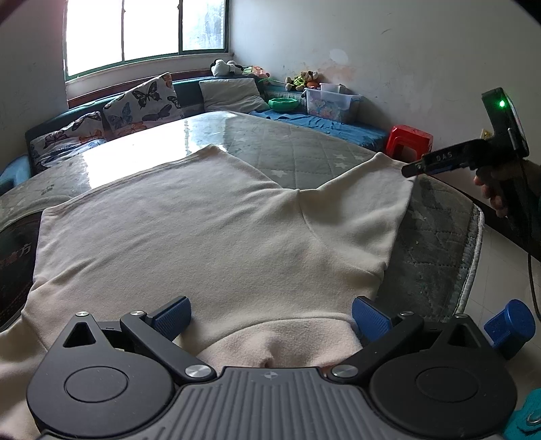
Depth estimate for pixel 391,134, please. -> about 56 inches
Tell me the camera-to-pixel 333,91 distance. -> about 68 inches
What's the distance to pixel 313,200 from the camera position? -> about 10 inches
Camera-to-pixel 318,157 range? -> about 15 inches
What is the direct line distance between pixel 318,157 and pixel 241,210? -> about 8 inches
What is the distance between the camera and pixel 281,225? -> about 9 inches
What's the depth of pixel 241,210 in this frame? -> about 9 inches
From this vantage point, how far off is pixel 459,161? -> about 9 inches
